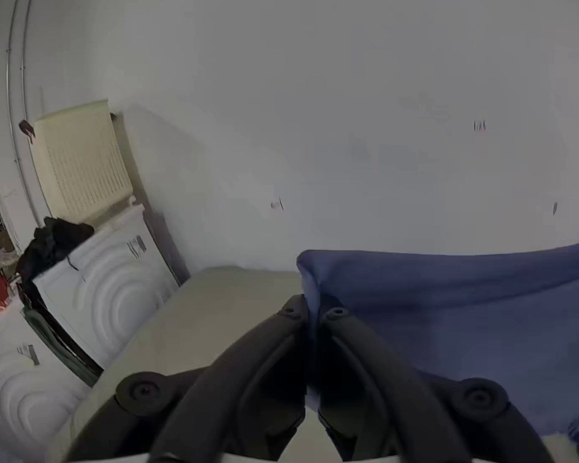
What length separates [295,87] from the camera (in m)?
0.571

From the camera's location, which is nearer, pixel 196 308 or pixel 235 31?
pixel 235 31

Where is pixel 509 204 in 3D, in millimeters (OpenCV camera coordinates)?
(664, -57, 506)

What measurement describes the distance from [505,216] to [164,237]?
1.457 m

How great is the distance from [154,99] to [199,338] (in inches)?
34.72

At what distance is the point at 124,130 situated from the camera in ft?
2.925

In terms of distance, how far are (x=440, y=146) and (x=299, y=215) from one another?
48.5 cm

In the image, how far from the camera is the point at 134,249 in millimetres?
862

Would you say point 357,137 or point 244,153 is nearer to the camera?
point 357,137

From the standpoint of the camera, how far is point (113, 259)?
76.3cm

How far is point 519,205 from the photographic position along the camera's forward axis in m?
0.492

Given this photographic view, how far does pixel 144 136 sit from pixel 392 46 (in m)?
0.994

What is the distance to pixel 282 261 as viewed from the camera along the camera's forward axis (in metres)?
0.919

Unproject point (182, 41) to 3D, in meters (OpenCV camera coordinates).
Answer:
(-0.398, -0.636, 0.591)

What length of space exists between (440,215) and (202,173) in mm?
827

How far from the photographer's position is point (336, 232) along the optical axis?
766mm

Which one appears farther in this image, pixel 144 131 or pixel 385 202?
pixel 144 131

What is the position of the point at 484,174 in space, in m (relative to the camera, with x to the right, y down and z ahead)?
(0.549, -0.145, 0.501)

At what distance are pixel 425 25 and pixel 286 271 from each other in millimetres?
927

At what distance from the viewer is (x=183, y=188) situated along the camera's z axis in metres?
0.913

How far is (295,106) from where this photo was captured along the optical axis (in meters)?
0.601
